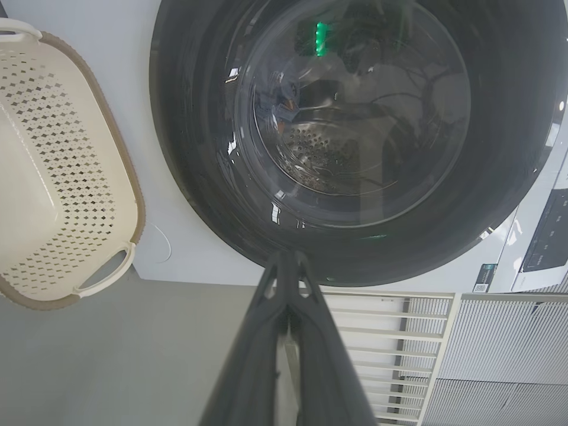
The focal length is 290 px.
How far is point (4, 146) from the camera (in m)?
0.374
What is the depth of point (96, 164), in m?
0.418
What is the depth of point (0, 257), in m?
0.361
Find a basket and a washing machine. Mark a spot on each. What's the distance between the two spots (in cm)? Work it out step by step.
Basket: at (31, 213), depth ~ 40.9 cm
Washing machine: at (355, 132), depth ~ 38.2 cm
Gap in the image plane ~ 47.4 cm
Depth gap = 40.9 - 38.2 = 2.7 cm
Distance = sqrt(gap in the image plane**2 + depth gap**2) = sqrt(47.4**2 + 2.7**2) = 47.5 cm
